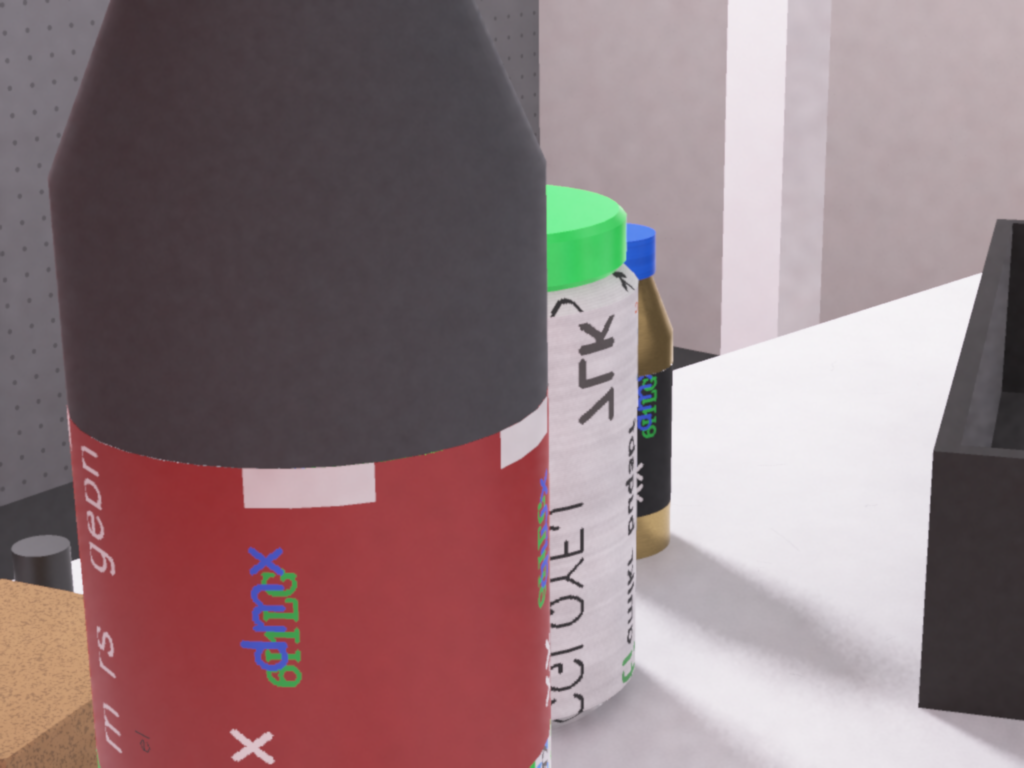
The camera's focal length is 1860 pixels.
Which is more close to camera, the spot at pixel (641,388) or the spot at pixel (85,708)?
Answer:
The spot at pixel (85,708)
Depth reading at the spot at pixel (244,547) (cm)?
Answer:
26.5 cm
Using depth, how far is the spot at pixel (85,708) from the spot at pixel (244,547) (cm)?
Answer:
23.0 cm
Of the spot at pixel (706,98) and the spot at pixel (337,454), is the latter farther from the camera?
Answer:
No
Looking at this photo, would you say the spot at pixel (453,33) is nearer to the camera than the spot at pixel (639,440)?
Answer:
Yes
